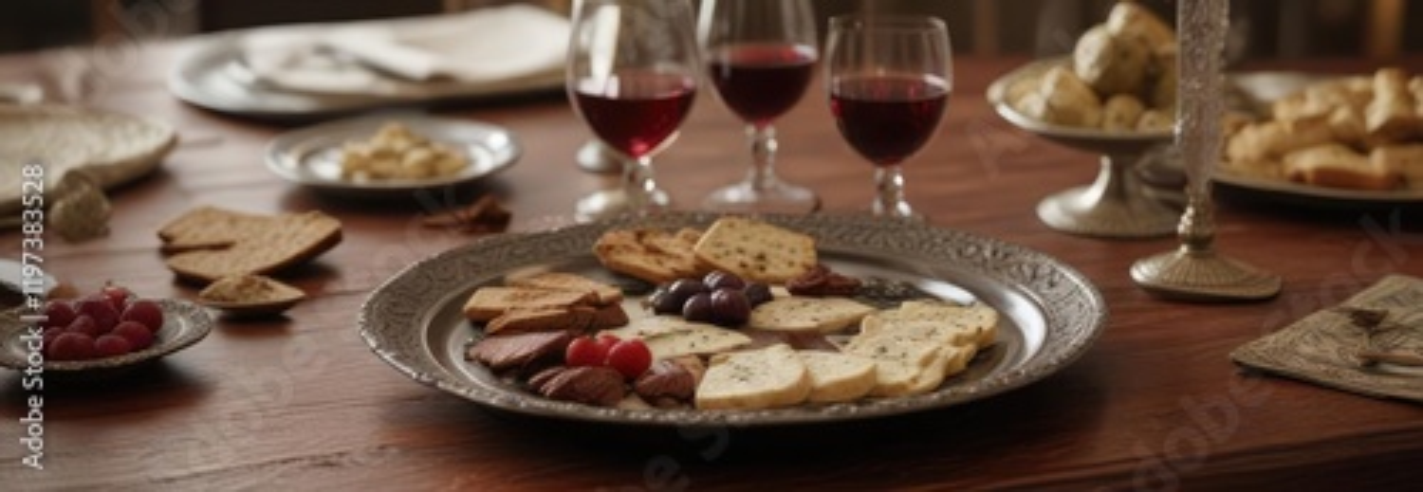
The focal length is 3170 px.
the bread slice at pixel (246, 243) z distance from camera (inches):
74
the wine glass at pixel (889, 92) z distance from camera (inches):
73
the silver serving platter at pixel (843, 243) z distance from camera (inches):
72
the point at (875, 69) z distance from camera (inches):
73
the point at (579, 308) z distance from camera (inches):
65
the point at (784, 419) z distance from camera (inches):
59
